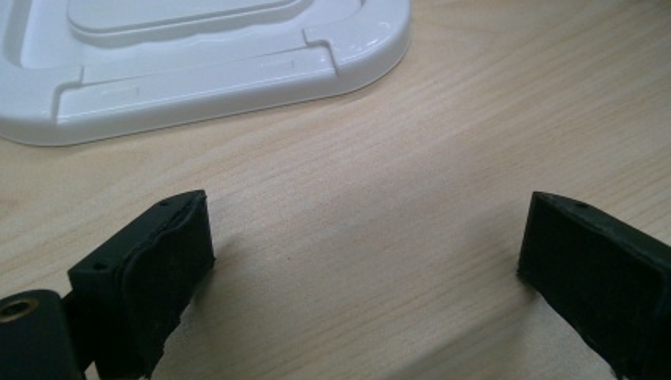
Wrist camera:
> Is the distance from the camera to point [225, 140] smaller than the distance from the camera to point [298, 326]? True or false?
False.
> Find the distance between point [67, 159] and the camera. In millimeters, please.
117
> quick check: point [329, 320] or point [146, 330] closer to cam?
point [146, 330]
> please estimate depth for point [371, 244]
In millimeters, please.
103
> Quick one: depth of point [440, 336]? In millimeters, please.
92
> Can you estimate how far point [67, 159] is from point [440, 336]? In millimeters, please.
133
